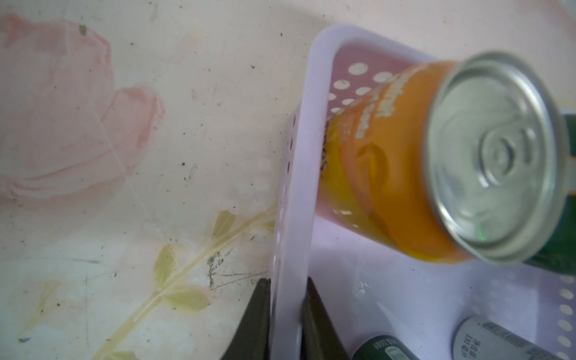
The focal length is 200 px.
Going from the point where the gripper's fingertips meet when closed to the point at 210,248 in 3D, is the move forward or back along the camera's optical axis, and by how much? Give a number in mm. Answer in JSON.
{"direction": "forward", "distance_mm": 50}

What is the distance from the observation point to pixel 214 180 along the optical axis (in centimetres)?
14.7

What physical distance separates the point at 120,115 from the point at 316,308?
6.21 inches

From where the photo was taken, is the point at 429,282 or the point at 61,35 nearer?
the point at 61,35

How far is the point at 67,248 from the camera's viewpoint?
12.5cm

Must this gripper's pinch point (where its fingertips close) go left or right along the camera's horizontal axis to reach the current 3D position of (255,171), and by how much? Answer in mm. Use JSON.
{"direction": "left", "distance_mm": 22}

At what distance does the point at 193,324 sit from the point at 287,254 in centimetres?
11.8

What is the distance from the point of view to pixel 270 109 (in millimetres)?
160

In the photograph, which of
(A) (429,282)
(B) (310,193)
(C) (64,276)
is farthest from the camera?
(A) (429,282)

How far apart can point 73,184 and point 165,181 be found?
0.052 m

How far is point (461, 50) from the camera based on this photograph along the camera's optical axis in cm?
21.4

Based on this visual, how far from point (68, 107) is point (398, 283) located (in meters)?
0.277

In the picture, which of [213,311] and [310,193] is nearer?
[310,193]

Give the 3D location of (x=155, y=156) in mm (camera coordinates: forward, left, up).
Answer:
(138, 88, 12)

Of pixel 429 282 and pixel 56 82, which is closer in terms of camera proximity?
pixel 56 82

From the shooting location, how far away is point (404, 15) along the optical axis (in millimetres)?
196

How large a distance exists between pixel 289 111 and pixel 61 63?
150 mm

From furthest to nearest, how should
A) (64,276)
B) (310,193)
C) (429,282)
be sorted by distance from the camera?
1. (429,282)
2. (64,276)
3. (310,193)

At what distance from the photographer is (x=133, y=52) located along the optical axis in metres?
0.137

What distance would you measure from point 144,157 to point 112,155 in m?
0.018

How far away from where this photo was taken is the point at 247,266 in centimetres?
15.2

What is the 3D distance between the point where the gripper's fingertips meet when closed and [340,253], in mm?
87

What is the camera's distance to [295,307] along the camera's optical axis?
0.241 feet

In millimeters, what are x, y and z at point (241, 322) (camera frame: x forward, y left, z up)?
(64, 14, -44)

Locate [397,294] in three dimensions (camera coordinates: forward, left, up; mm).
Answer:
(181, -102, -100)

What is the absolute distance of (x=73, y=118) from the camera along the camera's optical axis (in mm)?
127

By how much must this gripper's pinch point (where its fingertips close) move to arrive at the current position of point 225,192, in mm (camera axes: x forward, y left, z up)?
(54, 44, 39)
